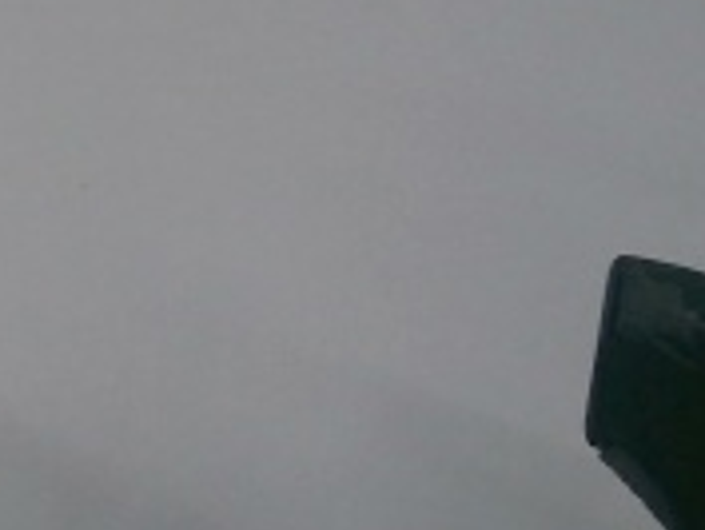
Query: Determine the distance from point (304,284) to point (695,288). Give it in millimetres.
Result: 97 millimetres
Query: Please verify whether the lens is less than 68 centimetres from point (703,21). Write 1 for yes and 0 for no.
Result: 1
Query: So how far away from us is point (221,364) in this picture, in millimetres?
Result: 163 millimetres
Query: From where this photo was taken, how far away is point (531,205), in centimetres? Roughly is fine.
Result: 21 centimetres
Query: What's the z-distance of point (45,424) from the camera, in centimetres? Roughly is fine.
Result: 15 centimetres
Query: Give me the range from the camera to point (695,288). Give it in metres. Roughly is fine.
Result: 0.09 metres
